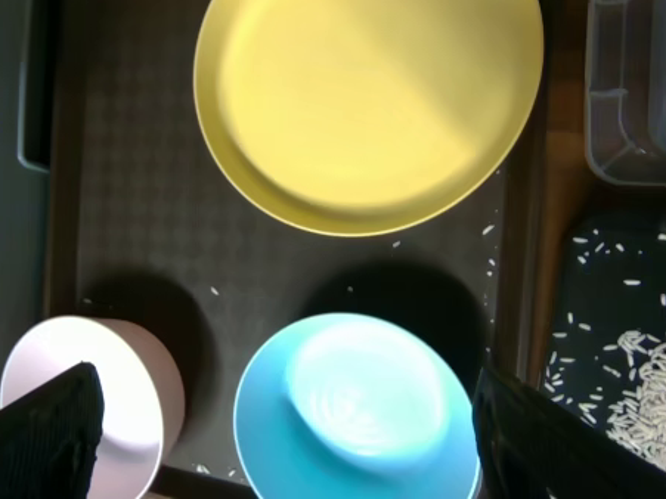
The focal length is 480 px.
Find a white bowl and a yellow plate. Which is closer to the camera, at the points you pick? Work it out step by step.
White bowl: at (71, 341), depth ≈ 30.3 cm
Yellow plate: at (369, 64), depth ≈ 27.0 cm
Depths: 27.0 < 30.3
Answer: yellow plate
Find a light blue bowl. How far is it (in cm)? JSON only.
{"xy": [353, 424], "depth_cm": 27.4}
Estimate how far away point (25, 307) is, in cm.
32.4
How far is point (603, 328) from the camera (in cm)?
23.6
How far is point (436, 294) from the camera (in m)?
0.260
